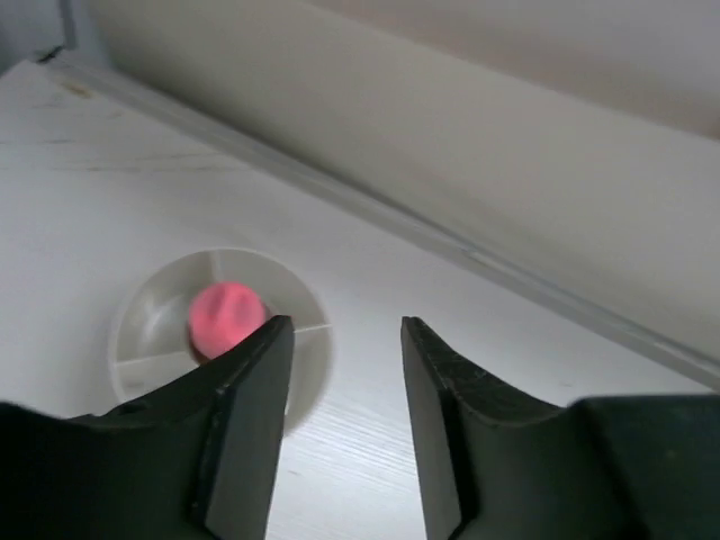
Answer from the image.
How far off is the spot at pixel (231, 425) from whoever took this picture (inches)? I'd estimate 3.3 inches.
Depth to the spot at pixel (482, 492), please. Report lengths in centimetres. The camera is 6.1 centimetres from the spot at pixel (482, 492).
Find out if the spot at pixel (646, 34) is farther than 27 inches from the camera no
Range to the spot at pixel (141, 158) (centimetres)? Its depth is about 43.7 centimetres.
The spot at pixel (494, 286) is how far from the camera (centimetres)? 53.8 centimetres, roughly.
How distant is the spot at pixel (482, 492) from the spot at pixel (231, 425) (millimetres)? My estimate is 47 millimetres.
